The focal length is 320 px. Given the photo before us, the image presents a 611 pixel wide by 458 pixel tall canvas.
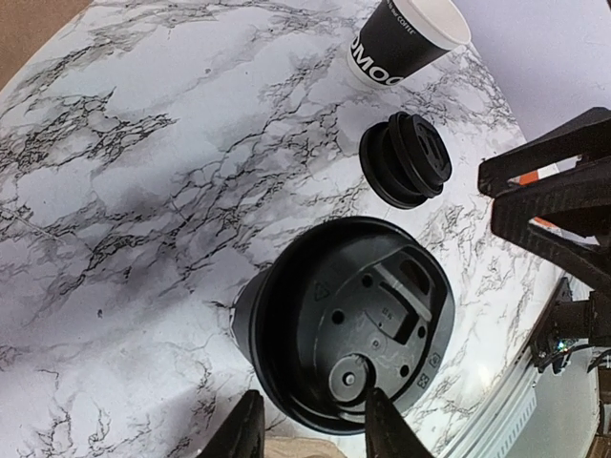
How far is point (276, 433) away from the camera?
201 mm

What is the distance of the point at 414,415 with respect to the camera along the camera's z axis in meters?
0.256

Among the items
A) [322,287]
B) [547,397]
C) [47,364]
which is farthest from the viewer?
[547,397]

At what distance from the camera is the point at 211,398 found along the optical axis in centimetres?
18.8

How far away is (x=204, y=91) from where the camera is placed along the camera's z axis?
0.750ft

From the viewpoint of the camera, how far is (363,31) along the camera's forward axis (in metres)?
0.271

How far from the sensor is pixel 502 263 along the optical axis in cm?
36.2

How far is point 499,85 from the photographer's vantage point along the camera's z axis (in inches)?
20.13

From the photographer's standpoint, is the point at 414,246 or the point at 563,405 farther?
the point at 563,405

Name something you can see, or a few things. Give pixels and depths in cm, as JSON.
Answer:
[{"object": "lid", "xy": [348, 324], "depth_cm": 10.5}]

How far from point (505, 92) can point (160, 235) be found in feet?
2.105

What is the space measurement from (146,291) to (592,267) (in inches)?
9.29

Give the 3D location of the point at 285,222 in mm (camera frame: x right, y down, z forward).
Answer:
(-19, -9, 238)

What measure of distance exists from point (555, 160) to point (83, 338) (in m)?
0.271

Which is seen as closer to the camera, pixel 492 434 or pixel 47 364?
pixel 47 364

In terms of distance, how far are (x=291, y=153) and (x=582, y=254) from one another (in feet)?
0.695

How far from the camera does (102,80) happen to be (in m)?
0.191

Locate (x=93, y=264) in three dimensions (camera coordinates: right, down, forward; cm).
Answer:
(-13.8, 1.9, 17.1)
